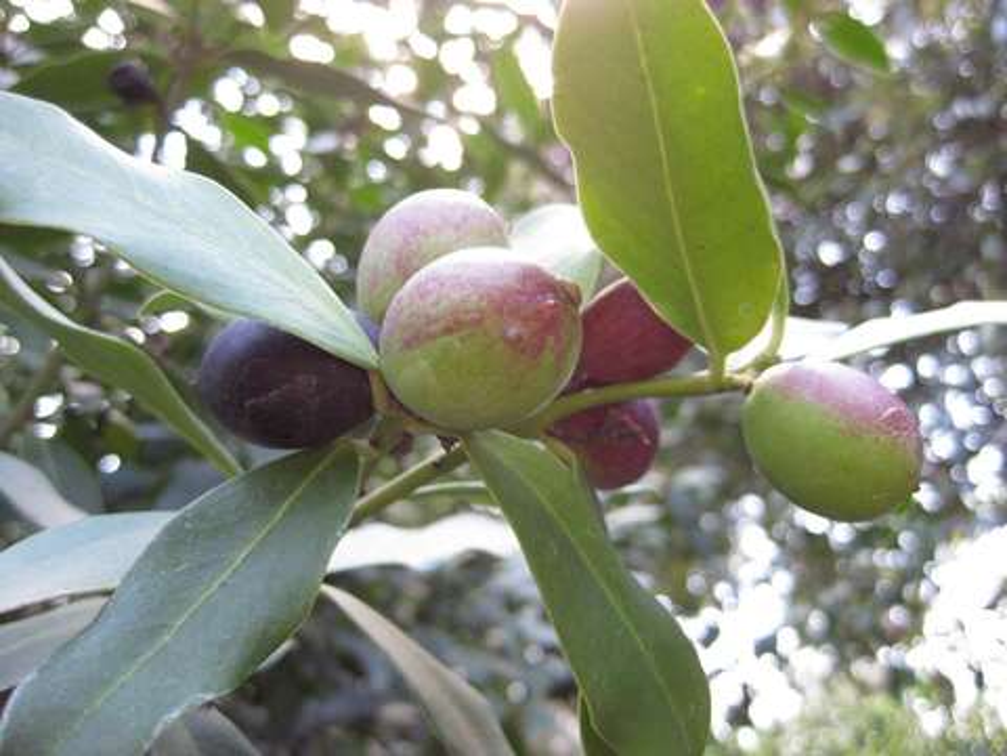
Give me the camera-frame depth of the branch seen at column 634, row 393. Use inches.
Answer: Approximately 7.8 inches
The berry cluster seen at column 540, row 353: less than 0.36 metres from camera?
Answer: Yes
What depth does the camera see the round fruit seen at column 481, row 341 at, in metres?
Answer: Approximately 0.175 metres
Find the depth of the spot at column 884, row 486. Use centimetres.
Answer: Approximately 18.5 centimetres
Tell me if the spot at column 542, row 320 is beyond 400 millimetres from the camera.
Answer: No
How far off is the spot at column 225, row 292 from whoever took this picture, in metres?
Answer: Approximately 0.174 metres
